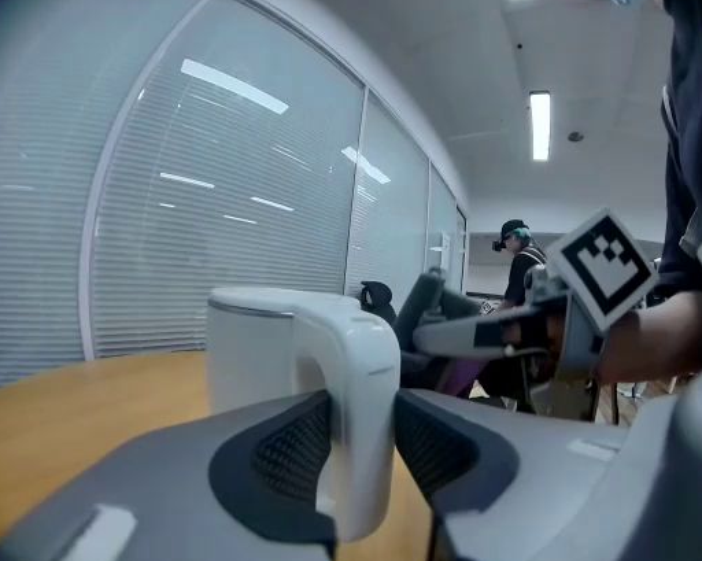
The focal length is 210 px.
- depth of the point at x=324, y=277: 1037 mm
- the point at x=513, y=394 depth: 145 mm
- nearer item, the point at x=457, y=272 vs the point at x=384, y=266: The point at x=384, y=266
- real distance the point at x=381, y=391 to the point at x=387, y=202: 1478 mm
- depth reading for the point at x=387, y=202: 1414 mm
